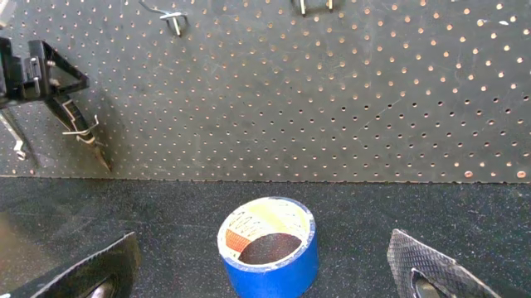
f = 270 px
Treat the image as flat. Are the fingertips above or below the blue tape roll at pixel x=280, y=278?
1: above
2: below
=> 1
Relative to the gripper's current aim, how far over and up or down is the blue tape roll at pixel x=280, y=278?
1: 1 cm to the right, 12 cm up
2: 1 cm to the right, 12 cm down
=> 2
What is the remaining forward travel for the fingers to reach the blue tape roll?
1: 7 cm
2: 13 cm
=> 1
